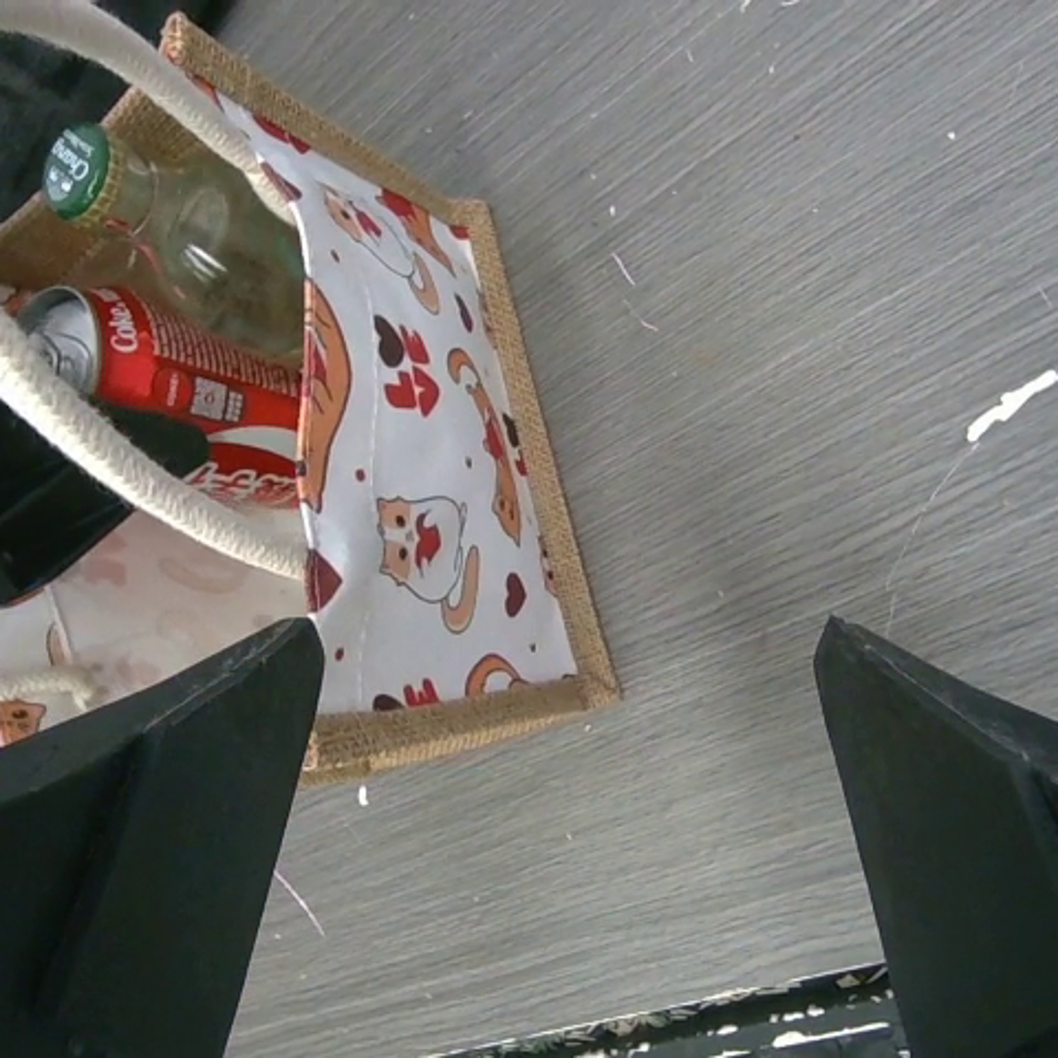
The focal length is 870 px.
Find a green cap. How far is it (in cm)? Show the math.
Location: (78, 159)
Edge pixels: (65, 216), (88, 124)
Size in pixels = √((88 − 65)² + (216 − 124)²) = 95 px
Physical size ≈ 2.5 cm
Depth = focal length × physical size / size in pixels = 870 × 2.5 / 95 = 22.9 cm
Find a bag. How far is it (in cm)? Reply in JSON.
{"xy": [430, 549], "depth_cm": 25.5}
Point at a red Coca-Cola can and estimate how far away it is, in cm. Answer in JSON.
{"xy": [117, 347], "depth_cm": 27.2}
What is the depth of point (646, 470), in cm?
32.9
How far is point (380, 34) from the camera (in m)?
0.40
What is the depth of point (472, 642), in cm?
26.5
